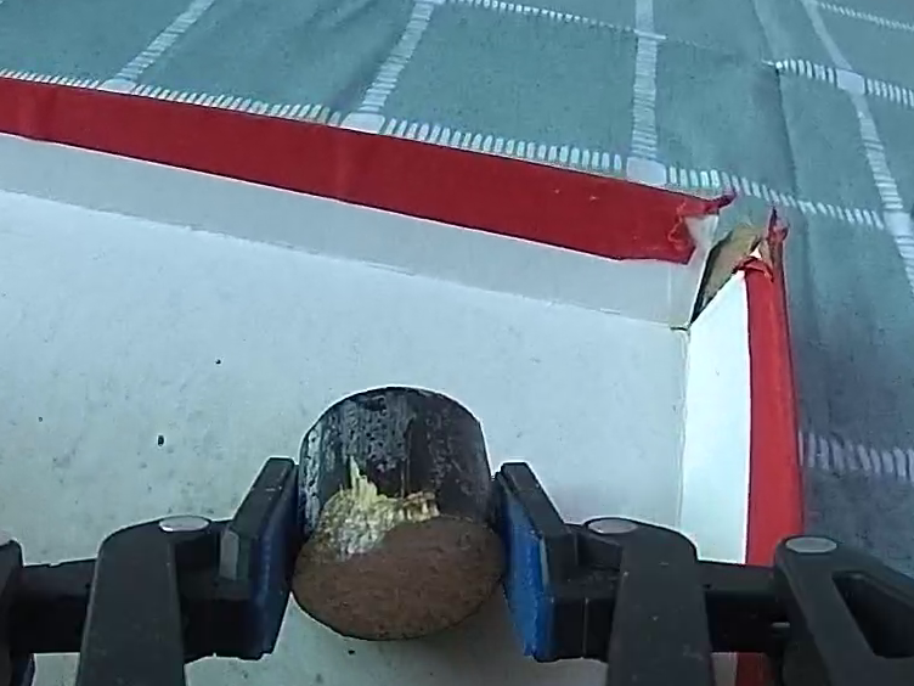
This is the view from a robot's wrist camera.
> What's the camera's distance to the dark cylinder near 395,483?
Approximately 0.122 meters
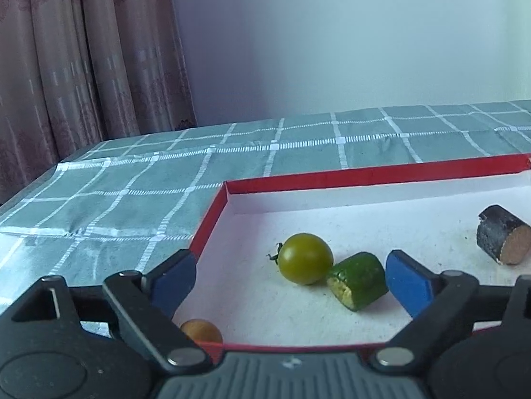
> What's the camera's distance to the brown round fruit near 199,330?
Approximately 0.173 meters
